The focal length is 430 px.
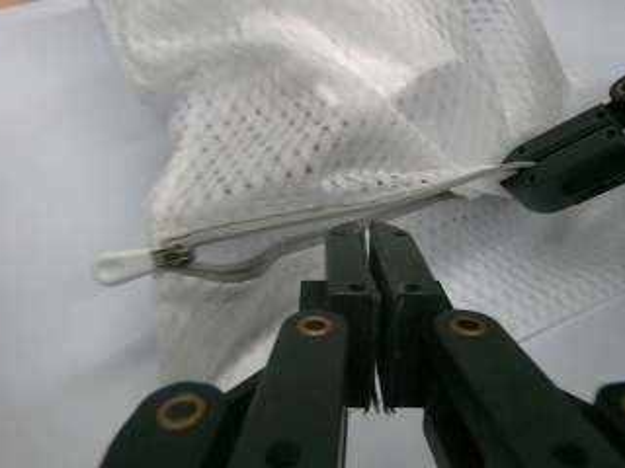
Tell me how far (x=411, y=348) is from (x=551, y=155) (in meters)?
0.106

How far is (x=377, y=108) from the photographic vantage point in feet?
0.413

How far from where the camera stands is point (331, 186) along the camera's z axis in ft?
0.419

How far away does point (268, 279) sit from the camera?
139 millimetres

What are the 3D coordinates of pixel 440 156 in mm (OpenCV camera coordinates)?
(46, -28, 152)

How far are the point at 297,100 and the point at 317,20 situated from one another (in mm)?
44

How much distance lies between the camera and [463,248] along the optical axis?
0.184 meters

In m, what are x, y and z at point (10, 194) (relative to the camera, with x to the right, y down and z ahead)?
(-0.140, -0.019, 0.198)

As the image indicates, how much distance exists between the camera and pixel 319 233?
135 millimetres

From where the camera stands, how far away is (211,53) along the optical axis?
0.479 ft

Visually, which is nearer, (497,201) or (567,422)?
(567,422)

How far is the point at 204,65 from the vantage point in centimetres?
14.5

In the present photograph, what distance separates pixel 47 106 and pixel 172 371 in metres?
0.185

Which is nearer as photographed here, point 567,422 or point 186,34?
point 567,422

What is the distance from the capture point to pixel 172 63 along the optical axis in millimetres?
151

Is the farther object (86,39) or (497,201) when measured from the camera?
(86,39)

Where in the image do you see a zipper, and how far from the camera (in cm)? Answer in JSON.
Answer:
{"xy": [297, 229], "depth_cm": 13.3}

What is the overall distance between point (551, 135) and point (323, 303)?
0.375ft
